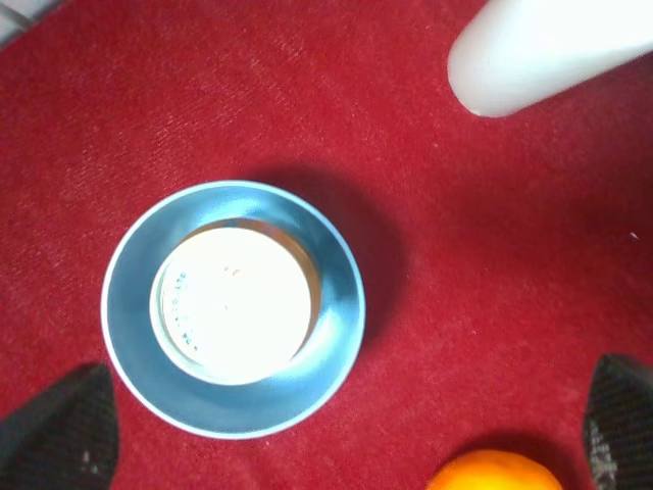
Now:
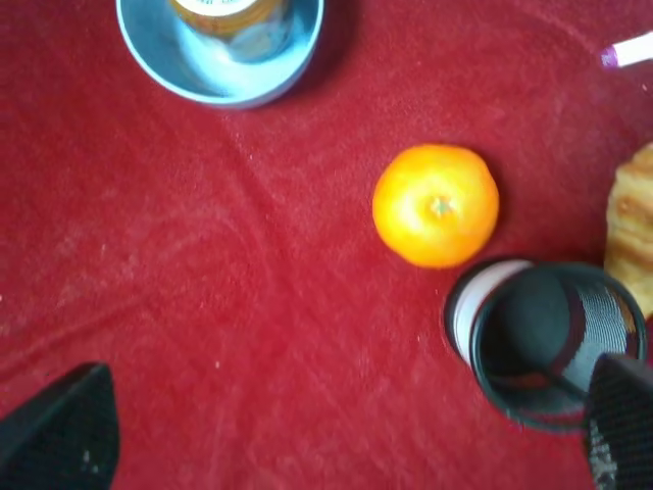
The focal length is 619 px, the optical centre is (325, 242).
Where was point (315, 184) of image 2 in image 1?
[346, 473]
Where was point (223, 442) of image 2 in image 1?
out of view
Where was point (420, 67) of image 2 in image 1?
[475, 337]
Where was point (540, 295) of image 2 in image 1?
out of view
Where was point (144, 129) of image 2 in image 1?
[139, 407]
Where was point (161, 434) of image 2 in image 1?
out of view
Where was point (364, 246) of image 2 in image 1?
out of view
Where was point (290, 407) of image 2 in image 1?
out of view
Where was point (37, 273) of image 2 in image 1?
out of view
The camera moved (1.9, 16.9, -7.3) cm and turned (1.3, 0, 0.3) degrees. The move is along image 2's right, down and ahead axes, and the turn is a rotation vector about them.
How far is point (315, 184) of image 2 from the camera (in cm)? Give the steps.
Same point in image 1: (346, 473)
Lens distortion: small
Without the rotation = (346, 473) rotated by (-1.3, 0, -0.3) degrees = (347, 489)
Disparity in y = 489 − 184 = 305 px
Pixels from centre = 489 − 242 = 247 px
Depth = (focal length × move down − pixels from centre × move ahead) / disparity = (619 × 16.9 − 247 × (-7.3)) / 305 = (10461.1 − (-1803.1)) / 305 = 12264.2 / 305 = 40.2 cm
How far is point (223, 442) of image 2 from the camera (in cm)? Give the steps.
Same point in image 1: out of view, so can't triangulate
Depth by eye ≈ 41.4 cm
